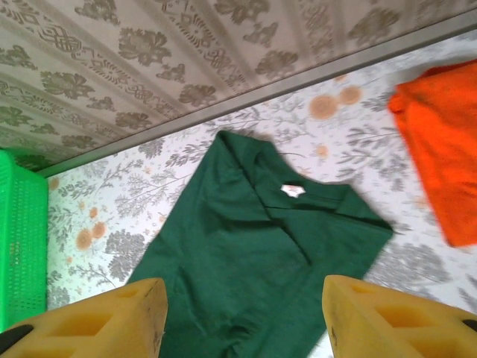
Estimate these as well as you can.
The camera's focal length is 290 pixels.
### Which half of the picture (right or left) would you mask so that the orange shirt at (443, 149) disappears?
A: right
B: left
A

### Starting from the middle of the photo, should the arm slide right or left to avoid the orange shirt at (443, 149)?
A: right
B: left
B

